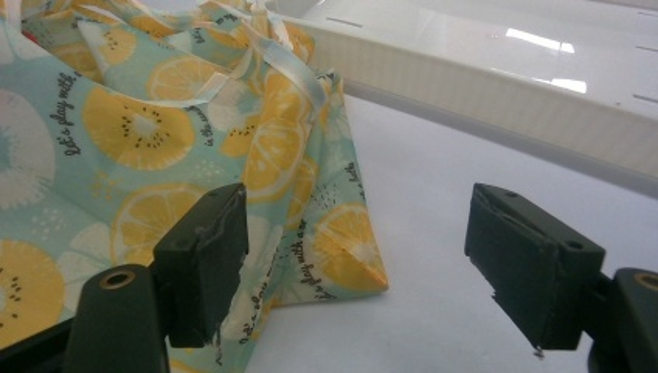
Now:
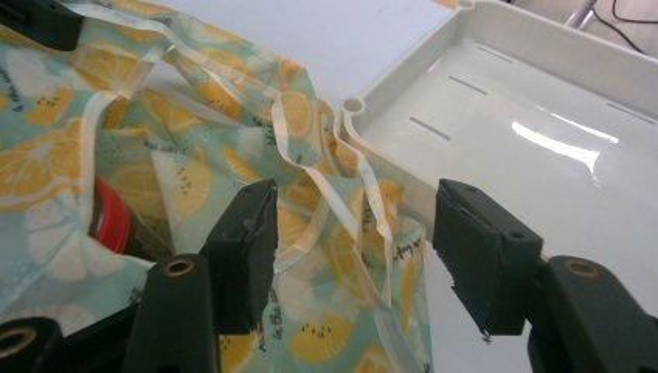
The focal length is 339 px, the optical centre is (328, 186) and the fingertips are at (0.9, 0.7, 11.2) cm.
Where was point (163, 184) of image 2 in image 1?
[90, 42]
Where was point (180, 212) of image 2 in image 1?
[109, 61]
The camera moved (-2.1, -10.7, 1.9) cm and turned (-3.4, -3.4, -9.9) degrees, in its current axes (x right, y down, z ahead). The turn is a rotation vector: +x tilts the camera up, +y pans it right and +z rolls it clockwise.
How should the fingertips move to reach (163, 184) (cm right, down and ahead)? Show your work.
Match in image 1: (90, 42)
Lens distortion: small
With the camera's turn undone = (90, 42) rotated by (3.4, 3.4, 9.9) degrees = (141, -14)
Shift in y = -14 - 184 = -198 px
Pixels from centre = -14 - 186 = -200 px
Depth = (focal length × move down - pixels from centre × move ahead) / shift = (339 × (-10.7) - (-200) × 1.9) / (-198) = (-3627.3 - (-380)) / (-198) = -3247.3 / (-198) = 16.4 cm
Right of the camera = (x - centre x) × depth / focal length = (163 - 328) × 16.4 / 339 = -8.0 cm
Down from the camera = (y - centre y) × depth / focal length = (184 - 186) × 16.4 / 339 = -0.1 cm
Offset = (right, down, depth) - fingertips = (-8.0, -0.1, 16.4) - (0.9, 0.7, 11.2) = (-8.9, -0.8, 5.2) cm
Between the fingers? no
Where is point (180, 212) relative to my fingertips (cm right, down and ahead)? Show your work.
Match in image 1: (109, 61)
Lens distortion: small
With the camera's turn undone = (109, 61) rotated by (3.4, 3.4, 9.9) degrees = (157, 8)
Shift in y = 8 - 212 = -204 px
Pixels from centre = 8 - 186 = -178 px
Depth = (focal length × move down - pixels from centre × move ahead) / shift = (339 × (-10.7) - (-178) × 1.9) / (-204) = (-3627.3 - (-338.2)) / (-204) = -3289.1 / (-204) = 16.1 cm
Right of the camera = (x - centre x) × depth / focal length = (180 - 328) × 16.1 / 339 = -7.0 cm
Down from the camera = (y - centre y) × depth / focal length = (212 - 186) × 16.1 / 339 = 1.2 cm
Offset = (right, down, depth) - fingertips = (-7.0, 1.2, 16.1) - (0.9, 0.7, 11.2) = (-7.9, 0.5, 4.9) cm
Between the fingers? no
